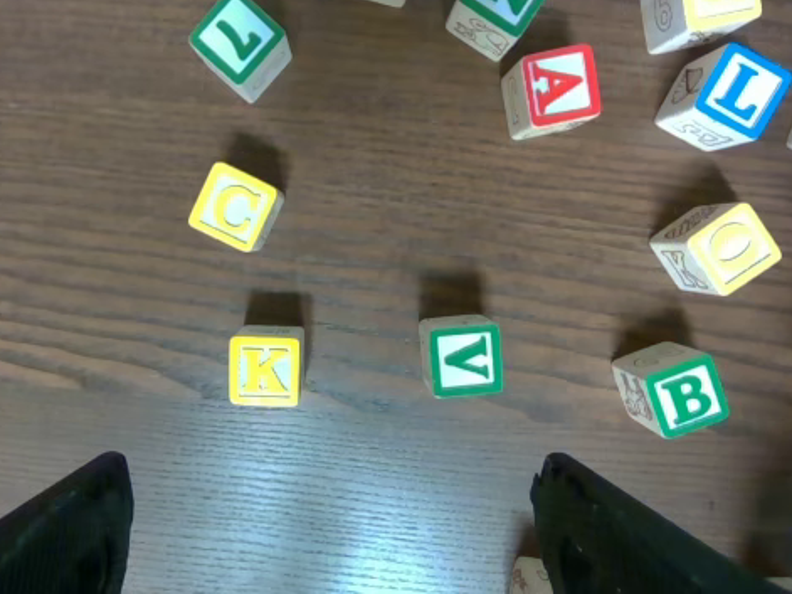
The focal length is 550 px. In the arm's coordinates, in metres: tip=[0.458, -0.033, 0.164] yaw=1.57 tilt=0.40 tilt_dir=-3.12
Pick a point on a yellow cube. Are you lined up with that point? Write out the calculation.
Yellow cube: at (236, 207)
Spot straight below the gripper: (330, 340)
Gap right in the image ~ -0.040 m
Gap up in the image ~ 0.060 m
Image right, in the arm's axes = (cos(yaw), sin(yaw)) = (cos(1.57), sin(1.57)) = (0.001, 1.000)
Image up, in the arm's axes = (-sin(yaw), cos(yaw)) = (-1.000, 0.001)
Move = gap right * image right + gap up * image up = -0.040 * (0.001, 1.000) + 0.060 * (-1.000, 0.001) = (-0.060, -0.040) m
New position = tip + move = (0.458, -0.033) + (-0.060, -0.040) = (0.398, -0.073) m
Distance to move = sqrt((-0.060)**2 + (-0.040)**2) = 0.072 m
Lined up (within 0.02 m)? 0.072 >= 0.02, so no
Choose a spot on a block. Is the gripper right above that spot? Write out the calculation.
Block: at (730, 88)
Spot straight below the gripper: (330, 340)
Gap right in the image ~ 0.162 m
Gap up in the image ~ 0.109 m
Image right, in the arm's axes = (cos(yaw), sin(yaw)) = (cos(1.57), sin(1.57)) = (0.001, 1.000)
Image up, in the arm's axes = (-sin(yaw), cos(yaw)) = (-1.000, 0.001)
Move = gap right * image right + gap up * image up = 0.162 * (0.001, 1.000) + 0.109 * (-1.000, 0.001) = (-0.109, 0.162) m
New position = tip + move = (0.458, -0.033) + (-0.109, 0.162) = (0.349, 0.129) m
Distance to move = sqrt((-0.109)**2 + 0.162**2) = 0.195 m
Lined up (within 0.02 m)? 0.195 >= 0.02, so no
